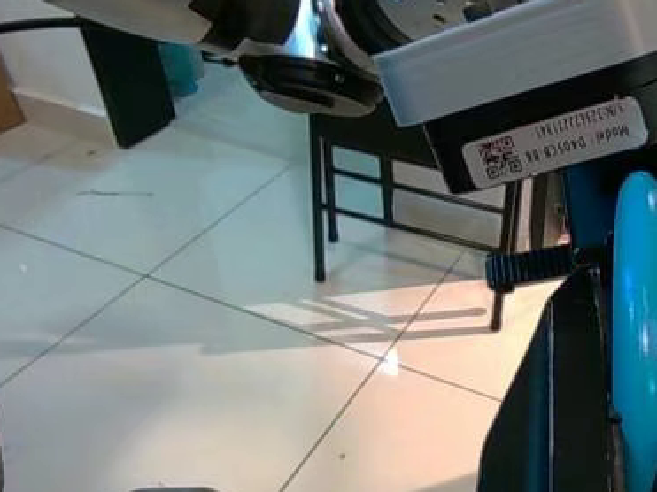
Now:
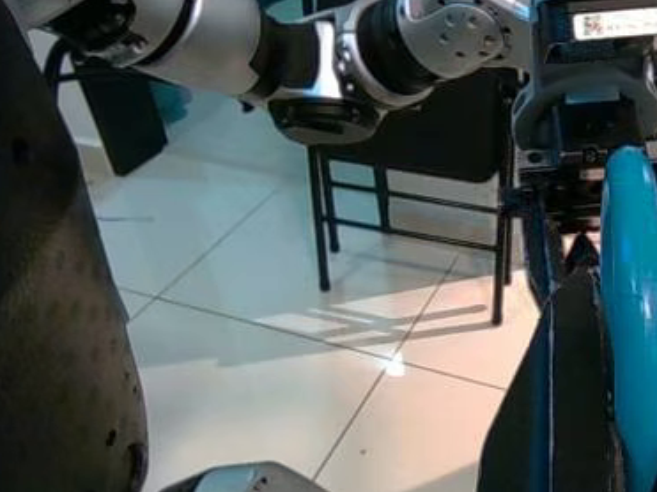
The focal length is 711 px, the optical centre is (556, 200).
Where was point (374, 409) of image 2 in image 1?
[359, 411]
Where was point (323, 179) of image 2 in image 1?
[324, 165]
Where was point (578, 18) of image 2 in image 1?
moved
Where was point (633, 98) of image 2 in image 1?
moved
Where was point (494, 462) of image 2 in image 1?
on the gripper
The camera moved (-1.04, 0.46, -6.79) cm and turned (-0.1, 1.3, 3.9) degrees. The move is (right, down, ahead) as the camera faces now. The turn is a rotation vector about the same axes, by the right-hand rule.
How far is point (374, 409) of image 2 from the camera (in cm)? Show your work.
In image 1: (359, 411)
Lens distortion: small
With the camera's turn undone = (359, 411) rotated by (0.1, -1.3, -3.9) degrees = (357, 425)
Shift in x = 357 - 374 = -17 px
Pixels from centre = 357 - 556 = -199 px
Depth = (focal length · move right - pixels from centre · move ahead) / shift = (711 · (-1.04) - (-199) · (-6.79)) / (-17) = (-739.44 - 1351.21) / (-17) = -2090.65 / (-17) = 123.0 cm
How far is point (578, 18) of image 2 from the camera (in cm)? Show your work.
In image 1: it moved, so can't triangulate
Estimated depth ≈ 27.4 cm
